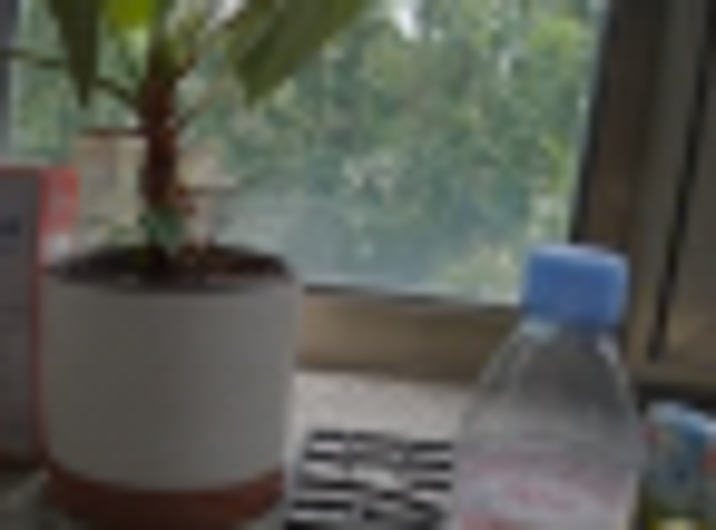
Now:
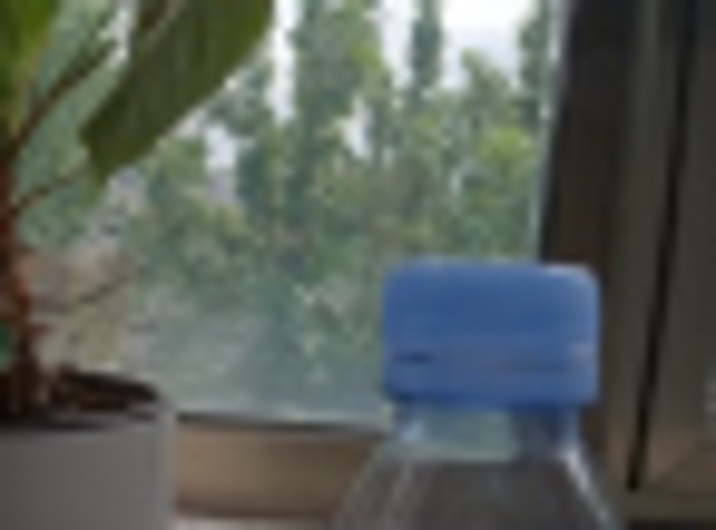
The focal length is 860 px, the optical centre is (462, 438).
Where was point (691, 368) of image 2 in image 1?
[708, 259]
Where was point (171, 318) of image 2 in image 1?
[267, 201]
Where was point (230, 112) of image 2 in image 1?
hidden
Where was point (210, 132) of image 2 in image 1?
hidden
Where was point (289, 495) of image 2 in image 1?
[365, 352]
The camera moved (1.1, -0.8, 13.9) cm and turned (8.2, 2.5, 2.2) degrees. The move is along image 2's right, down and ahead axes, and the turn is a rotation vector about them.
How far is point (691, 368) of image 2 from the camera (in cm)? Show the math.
Match in image 1: (708, 259)
Lens distortion: too large to triangulate
Estimated depth ≈ 66.6 cm
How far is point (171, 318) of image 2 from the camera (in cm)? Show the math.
Match in image 1: (267, 201)
Lens distortion: too large to triangulate
Estimated depth ≈ 71.0 cm
